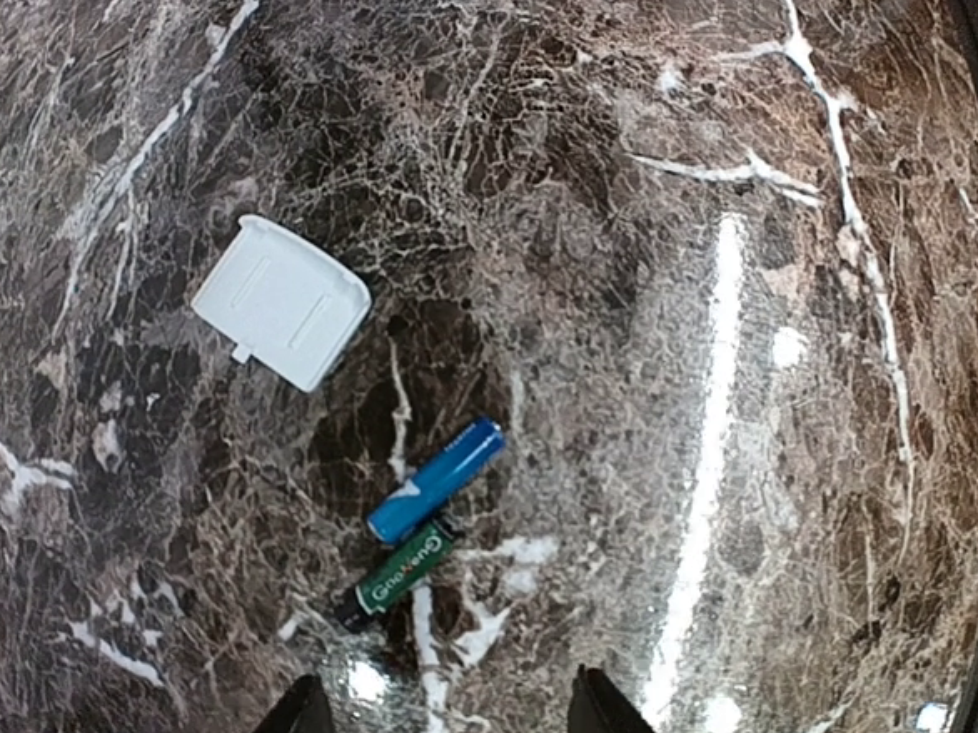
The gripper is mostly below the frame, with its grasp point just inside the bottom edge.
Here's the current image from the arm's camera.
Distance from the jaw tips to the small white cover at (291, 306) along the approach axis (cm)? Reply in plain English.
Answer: The approach depth from the fingertips to the small white cover is about 9.6 centimeters.
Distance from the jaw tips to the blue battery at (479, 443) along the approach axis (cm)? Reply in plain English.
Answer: The approach depth from the fingertips to the blue battery is about 6.9 centimeters.
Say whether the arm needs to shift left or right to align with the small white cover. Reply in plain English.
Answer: The lateral correction needed for the small white cover is to the left.
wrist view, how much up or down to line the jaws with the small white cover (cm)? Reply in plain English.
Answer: In the gripper's frame, the small white cover sits relative to its pointing line, up or down, at 4.5 centimeters up.
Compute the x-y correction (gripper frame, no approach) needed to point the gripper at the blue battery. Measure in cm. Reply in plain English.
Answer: Relative to where the gripper currently aims, the blue battery lies 0.8 centimeters right and 1.5 centimeters up.
